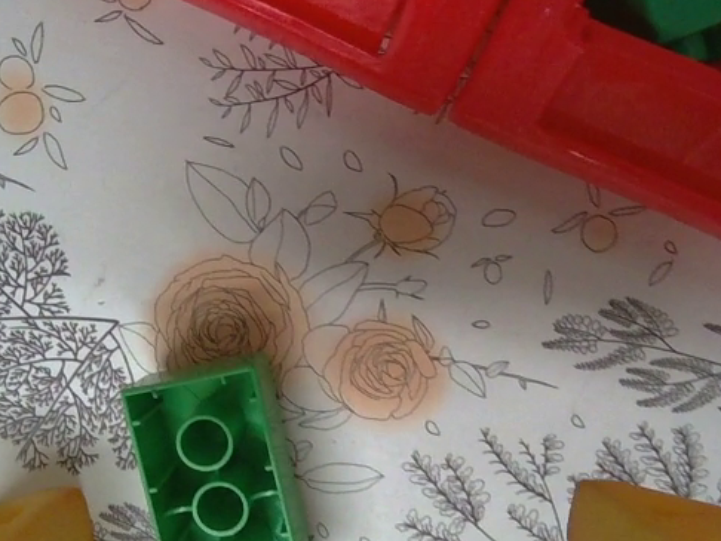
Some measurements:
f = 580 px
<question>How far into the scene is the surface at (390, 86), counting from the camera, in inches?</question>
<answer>4.7 in or so.</answer>
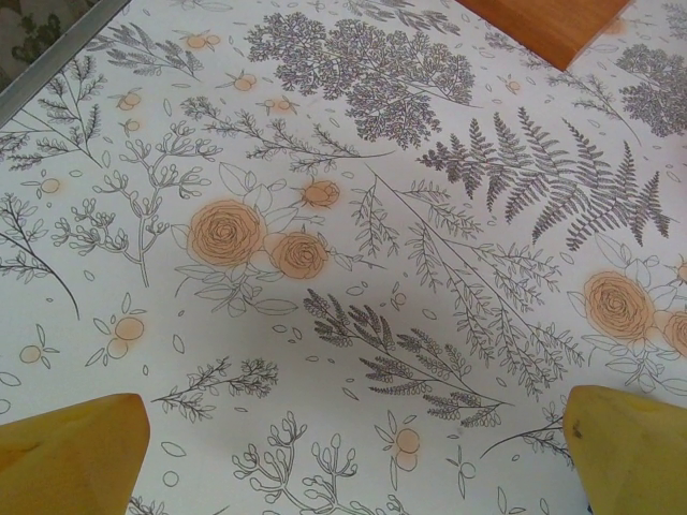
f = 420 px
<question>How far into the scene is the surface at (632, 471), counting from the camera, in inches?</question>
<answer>2.9 in or so.</answer>
